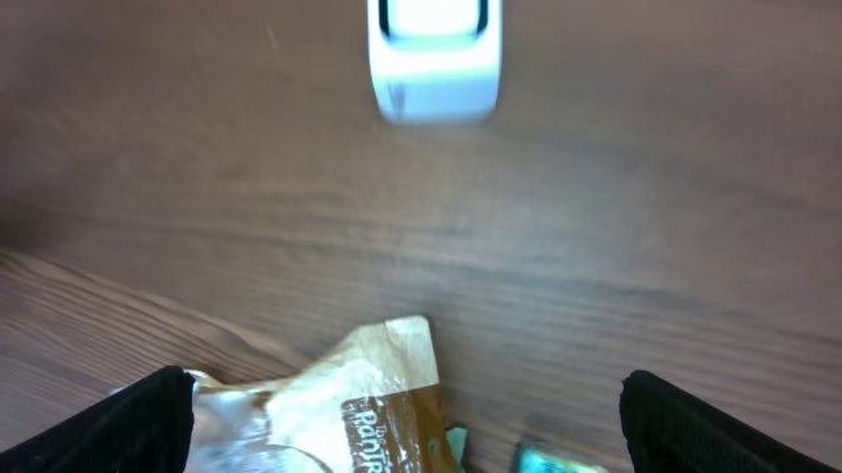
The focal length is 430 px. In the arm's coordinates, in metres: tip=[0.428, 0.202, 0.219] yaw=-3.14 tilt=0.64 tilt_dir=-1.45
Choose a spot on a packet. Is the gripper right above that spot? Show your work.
Packet: pixel (346, 418)
Going straight down, the gripper lands at: (444, 344)
Offset right in the image ≈ -0.059 m
Offset up in the image ≈ -0.043 m
Image right, in the arm's axes = (cos(yaw), sin(yaw)) = (cos(-3.14), sin(-3.14)) = (-1.000, -0.002)
Image up, in the arm's axes = (-sin(yaw), cos(yaw)) = (0.002, -1.000)
Move = offset right × image right + offset up × image up = -0.059 × (-1.000, -0.002) + (-0.043) × (0.002, -1.000) = (0.059, 0.043) m
New position = tip + move = (0.428, 0.202) + (0.059, 0.043) = (0.487, 0.245) m
Length of the move = √(0.059² + 0.043²) = 0.073 m
Lined up (within 0.02 m)? 0.073 ≥ 0.02, so no
